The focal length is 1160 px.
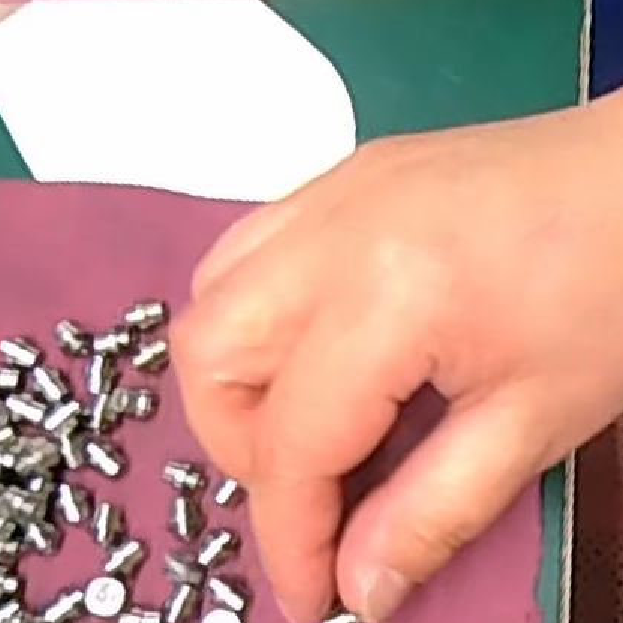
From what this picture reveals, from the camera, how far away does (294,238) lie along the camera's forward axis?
22.4 cm

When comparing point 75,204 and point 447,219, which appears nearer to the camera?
point 447,219

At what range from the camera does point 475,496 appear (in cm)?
22.5

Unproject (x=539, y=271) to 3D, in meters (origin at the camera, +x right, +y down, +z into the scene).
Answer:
(0.041, -0.007, 0.206)

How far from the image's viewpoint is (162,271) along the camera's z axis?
28.1 cm

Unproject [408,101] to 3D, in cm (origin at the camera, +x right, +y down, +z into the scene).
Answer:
(2.5, -5.4, 29.5)

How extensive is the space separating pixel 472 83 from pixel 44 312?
0.392 ft

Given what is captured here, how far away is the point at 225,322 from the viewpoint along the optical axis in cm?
22.6

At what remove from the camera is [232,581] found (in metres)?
0.255

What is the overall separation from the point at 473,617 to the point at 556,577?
2.0 centimetres

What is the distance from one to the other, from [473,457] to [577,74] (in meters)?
0.119

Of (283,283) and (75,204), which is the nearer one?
(283,283)

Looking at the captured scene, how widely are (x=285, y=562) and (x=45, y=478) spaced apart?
6.6cm

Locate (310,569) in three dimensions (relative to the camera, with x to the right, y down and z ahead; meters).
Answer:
(0.000, 0.051, 0.229)

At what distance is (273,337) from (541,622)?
87 mm

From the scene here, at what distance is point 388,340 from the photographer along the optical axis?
0.206 meters

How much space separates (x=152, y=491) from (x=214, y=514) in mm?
16

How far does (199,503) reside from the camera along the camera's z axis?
0.262m

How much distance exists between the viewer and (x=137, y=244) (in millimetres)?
283

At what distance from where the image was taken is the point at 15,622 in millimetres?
257
